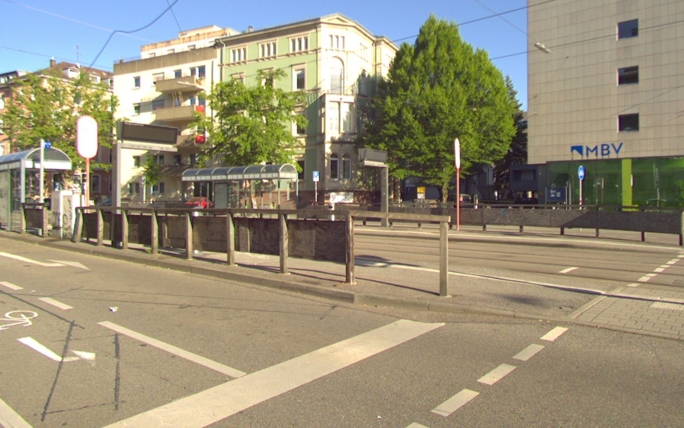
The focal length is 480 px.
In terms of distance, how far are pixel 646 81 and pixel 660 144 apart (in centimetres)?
441

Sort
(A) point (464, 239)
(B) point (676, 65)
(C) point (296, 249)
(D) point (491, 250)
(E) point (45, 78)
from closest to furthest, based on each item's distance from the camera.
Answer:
(C) point (296, 249) < (D) point (491, 250) < (A) point (464, 239) < (B) point (676, 65) < (E) point (45, 78)

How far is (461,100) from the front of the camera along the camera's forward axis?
33646 millimetres

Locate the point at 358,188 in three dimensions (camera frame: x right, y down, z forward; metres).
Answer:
(1.46, -2.20, 42.98)

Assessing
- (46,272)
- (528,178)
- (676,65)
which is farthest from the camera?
(528,178)

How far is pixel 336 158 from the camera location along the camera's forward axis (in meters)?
40.1

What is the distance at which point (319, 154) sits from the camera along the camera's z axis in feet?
133

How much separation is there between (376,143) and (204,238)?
27245 mm

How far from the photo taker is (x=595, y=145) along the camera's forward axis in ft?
119

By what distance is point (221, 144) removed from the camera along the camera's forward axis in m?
39.2

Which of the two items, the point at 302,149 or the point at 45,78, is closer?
the point at 302,149

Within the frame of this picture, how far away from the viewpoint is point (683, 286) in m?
7.67

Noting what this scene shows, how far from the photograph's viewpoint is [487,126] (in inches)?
1451

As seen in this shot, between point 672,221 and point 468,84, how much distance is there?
75.4 feet

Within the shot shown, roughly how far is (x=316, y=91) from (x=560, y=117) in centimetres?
1973

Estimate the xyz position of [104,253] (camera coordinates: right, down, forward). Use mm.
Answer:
(-5572, 899, 11282)

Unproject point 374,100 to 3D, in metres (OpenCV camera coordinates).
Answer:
(2.55, -8.74, 38.09)

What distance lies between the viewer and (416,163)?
37.7 metres

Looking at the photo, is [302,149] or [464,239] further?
[302,149]

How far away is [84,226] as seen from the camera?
44.4 feet

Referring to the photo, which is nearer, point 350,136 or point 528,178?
point 350,136

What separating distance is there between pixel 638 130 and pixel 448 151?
44.1ft

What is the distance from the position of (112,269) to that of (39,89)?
4714 cm
